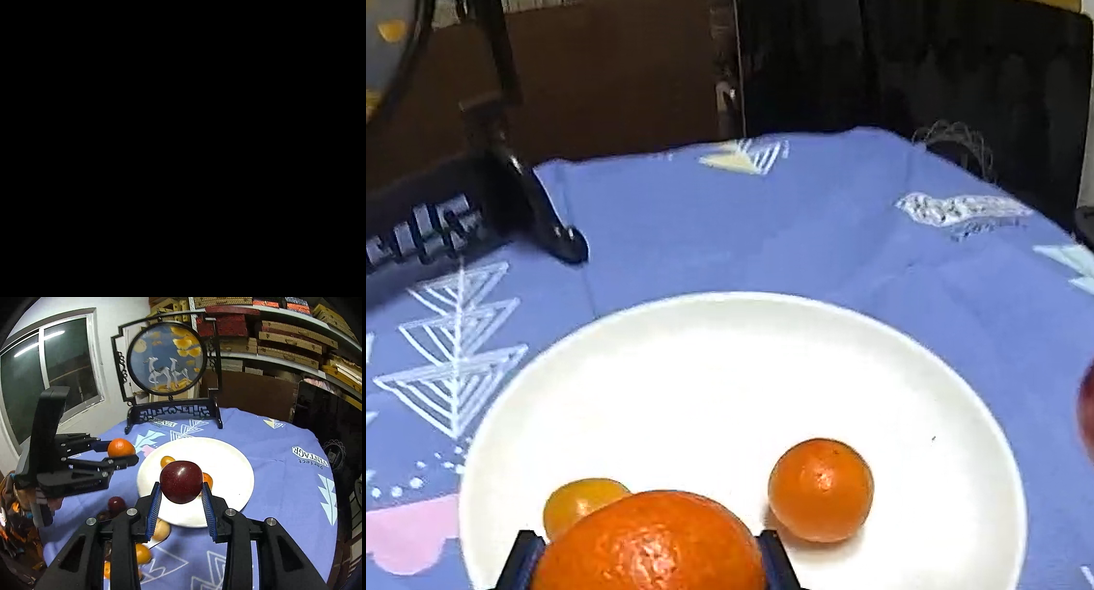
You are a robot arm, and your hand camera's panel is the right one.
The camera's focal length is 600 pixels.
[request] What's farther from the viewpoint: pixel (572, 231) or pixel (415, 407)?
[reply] It would be pixel (572, 231).
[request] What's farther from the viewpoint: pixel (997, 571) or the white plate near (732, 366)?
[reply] It would be the white plate near (732, 366).
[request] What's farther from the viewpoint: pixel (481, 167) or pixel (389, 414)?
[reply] It would be pixel (481, 167).
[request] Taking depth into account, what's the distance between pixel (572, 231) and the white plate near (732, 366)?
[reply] Straight line: 7.6 inches.
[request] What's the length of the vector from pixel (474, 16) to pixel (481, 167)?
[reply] They're about 5.0 inches apart.
